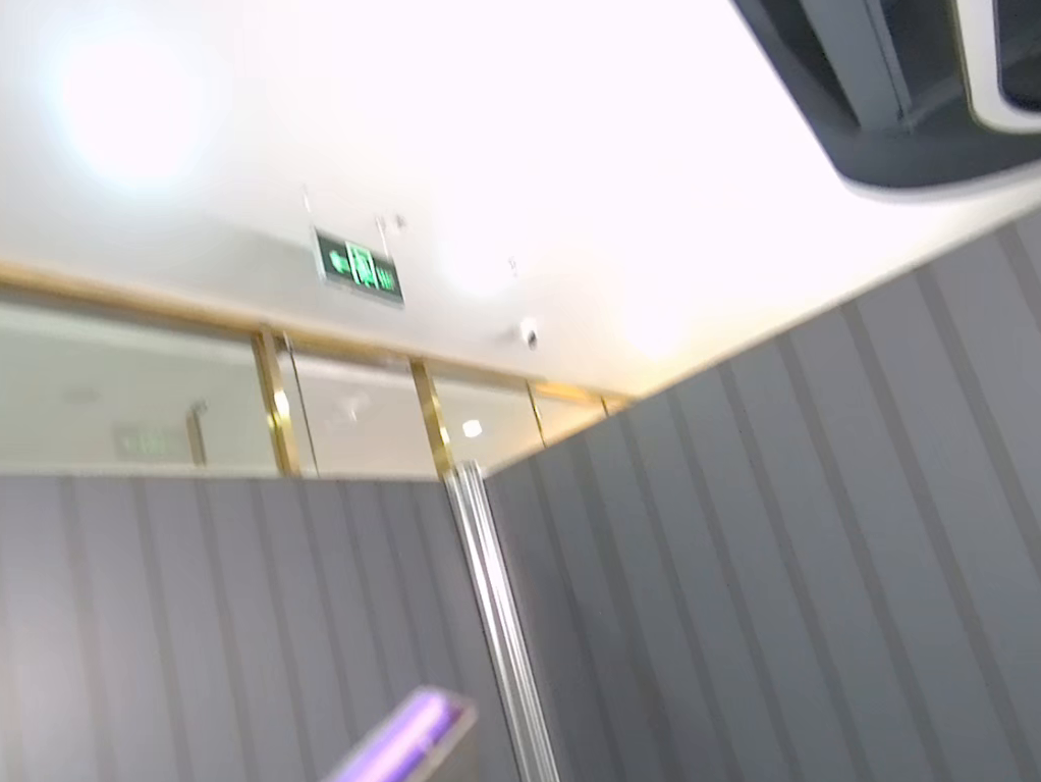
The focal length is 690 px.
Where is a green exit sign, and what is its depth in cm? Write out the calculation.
Pixel: (351, 266)
Edges: (316, 252), (399, 283)
Span in pixels = sqrt((399 - 316)**2 + (283 - 252)**2) = 89 px
True span ~ 28.5 cm
Distance = focal length * true span / span in pixels = 690 * 28.5 / 89 = 221.0 cm
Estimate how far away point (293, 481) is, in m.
0.708
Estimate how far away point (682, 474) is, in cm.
71.4
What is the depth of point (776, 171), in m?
2.511
